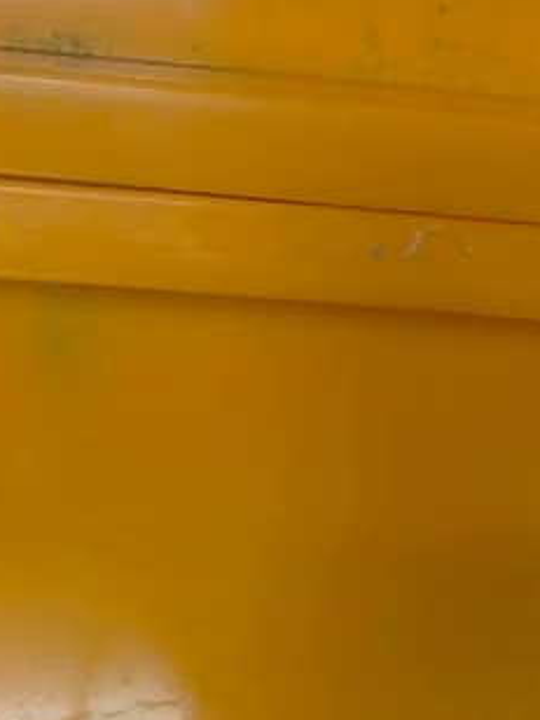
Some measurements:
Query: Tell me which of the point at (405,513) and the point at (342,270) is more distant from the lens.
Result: The point at (405,513).
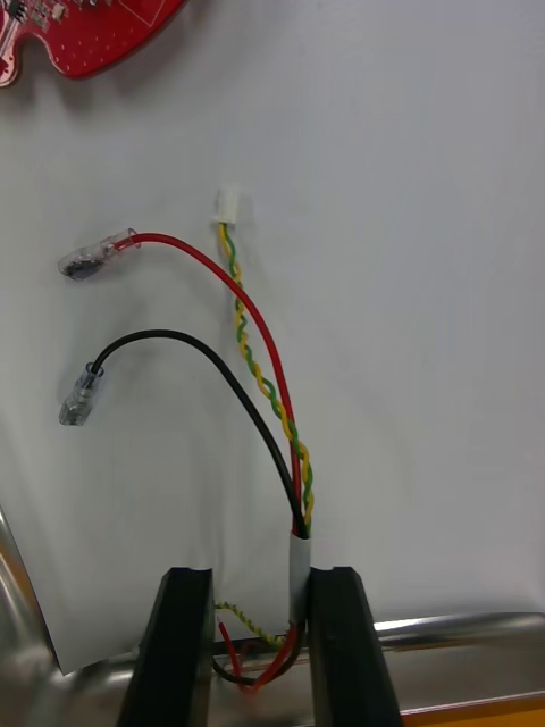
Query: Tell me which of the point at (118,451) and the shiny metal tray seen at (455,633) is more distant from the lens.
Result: The shiny metal tray seen at (455,633).
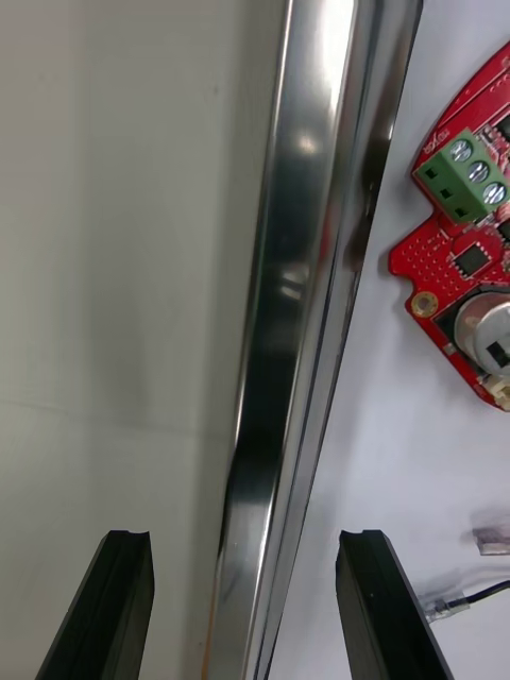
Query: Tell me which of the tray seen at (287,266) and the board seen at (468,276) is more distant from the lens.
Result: The board.
